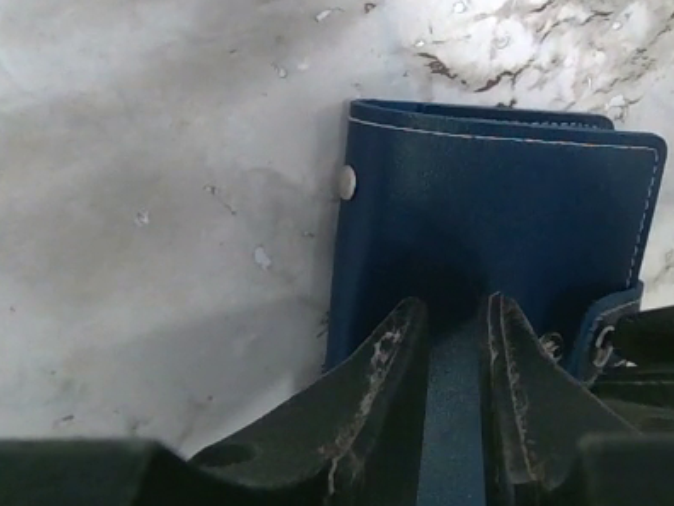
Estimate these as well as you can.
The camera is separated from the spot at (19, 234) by 13 centimetres.
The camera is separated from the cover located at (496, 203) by 15 centimetres.
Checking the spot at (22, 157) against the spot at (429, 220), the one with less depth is the spot at (22, 157).
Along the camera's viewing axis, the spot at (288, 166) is 14 centimetres out.
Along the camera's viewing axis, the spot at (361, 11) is 14 centimetres out.
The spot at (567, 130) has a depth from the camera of 15 centimetres.
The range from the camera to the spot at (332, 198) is 15 centimetres.
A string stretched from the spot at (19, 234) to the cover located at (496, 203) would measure 8 centimetres.
